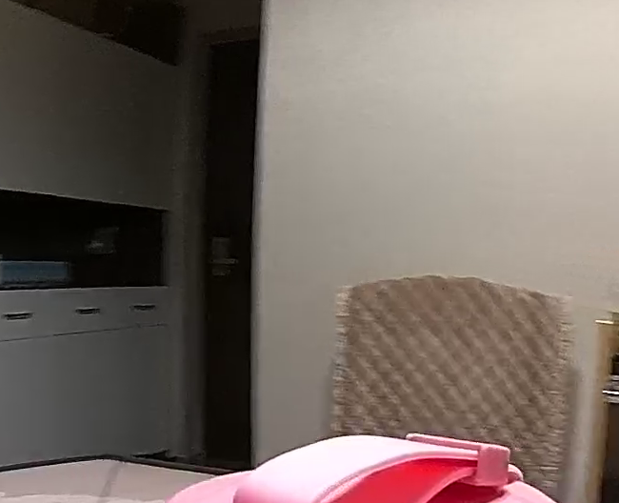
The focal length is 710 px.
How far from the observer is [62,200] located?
2.737 meters

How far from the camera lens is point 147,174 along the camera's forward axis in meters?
3.073

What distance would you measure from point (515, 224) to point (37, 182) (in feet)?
6.019

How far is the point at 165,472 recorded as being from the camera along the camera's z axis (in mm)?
665

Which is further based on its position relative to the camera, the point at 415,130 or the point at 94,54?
the point at 94,54

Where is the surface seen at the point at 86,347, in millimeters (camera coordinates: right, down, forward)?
(-884, 352, 2692)

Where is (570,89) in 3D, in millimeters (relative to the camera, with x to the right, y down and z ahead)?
(488, -326, 1275)

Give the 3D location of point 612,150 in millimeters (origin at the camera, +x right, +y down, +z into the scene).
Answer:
(556, -207, 1236)

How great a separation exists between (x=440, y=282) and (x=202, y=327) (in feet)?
7.190

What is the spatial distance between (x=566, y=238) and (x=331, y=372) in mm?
545

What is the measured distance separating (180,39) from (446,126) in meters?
2.230

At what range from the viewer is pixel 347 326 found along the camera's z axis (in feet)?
4.192

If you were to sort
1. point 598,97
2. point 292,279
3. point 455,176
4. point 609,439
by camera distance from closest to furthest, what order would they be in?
point 609,439, point 598,97, point 455,176, point 292,279

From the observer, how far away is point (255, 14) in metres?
3.091

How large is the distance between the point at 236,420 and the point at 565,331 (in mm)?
2276

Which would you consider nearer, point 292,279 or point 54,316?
point 292,279

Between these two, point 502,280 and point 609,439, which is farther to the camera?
point 502,280

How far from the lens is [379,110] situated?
1.436 m

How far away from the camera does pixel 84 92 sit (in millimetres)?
2680

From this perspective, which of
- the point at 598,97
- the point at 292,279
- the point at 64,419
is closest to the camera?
the point at 598,97

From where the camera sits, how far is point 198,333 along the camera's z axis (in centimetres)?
327.1

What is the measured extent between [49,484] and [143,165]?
8.335 feet

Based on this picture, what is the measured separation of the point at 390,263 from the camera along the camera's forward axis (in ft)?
4.615
